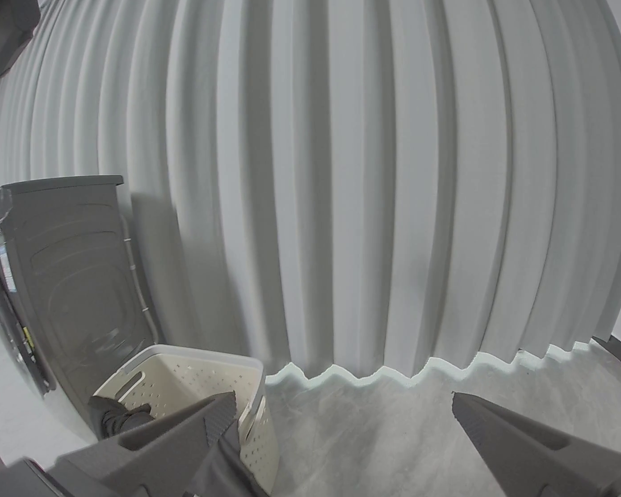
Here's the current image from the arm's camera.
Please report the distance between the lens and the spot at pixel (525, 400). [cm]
52.6
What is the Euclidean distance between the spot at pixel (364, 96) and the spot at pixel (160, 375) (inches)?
38.6
